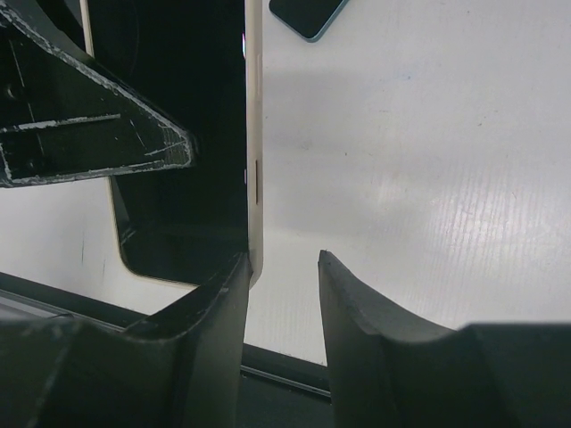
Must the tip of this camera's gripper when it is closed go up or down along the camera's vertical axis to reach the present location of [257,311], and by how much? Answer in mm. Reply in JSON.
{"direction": "down", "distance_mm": 87}

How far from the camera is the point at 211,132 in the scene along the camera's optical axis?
142 millimetres

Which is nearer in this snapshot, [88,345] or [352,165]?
[88,345]

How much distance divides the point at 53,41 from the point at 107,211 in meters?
0.364

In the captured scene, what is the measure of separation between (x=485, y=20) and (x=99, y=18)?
312 millimetres

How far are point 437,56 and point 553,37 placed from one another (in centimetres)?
8.8

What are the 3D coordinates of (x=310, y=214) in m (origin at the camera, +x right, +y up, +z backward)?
(0.025, 0.005, -0.365)

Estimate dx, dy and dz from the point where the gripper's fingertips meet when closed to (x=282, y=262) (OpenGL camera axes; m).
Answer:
(-0.003, -0.030, -0.229)

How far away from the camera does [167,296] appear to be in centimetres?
43.3

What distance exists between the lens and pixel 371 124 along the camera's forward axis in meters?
0.339

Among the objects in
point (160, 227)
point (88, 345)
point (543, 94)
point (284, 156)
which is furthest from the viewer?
point (284, 156)

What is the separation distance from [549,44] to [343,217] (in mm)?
226

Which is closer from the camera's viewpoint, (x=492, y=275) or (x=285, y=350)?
(x=492, y=275)

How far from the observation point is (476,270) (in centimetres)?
31.4

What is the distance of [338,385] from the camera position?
0.096 metres

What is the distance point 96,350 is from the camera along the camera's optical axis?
0.038 m

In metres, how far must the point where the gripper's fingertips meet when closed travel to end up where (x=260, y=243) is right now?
0.014

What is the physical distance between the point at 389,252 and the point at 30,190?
0.517m

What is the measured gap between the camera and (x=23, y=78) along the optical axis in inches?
5.78

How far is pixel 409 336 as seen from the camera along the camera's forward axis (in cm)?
6.5

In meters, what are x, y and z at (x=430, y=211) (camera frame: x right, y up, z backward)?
(0.135, 0.007, -0.325)

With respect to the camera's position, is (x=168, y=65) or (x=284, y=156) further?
(x=284, y=156)

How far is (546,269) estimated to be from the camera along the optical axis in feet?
0.970

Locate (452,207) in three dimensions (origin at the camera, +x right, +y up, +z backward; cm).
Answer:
(15.3, 1.1, -31.9)

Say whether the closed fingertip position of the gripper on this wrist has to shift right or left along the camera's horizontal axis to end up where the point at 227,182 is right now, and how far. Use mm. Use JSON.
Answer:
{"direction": "left", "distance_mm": 23}

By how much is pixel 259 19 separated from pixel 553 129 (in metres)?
0.284

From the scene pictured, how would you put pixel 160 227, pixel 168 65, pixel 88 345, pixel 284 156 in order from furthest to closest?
pixel 284 156 → pixel 160 227 → pixel 168 65 → pixel 88 345
